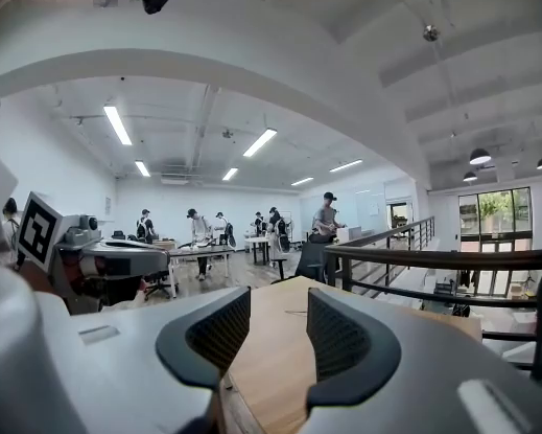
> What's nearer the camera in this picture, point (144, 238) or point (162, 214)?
point (144, 238)
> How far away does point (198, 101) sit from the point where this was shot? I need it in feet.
approximately 8.1 ft
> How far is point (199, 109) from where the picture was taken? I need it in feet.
approximately 8.7 ft
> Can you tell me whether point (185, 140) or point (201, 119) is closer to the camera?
point (201, 119)
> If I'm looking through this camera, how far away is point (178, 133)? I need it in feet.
approximately 11.1 ft
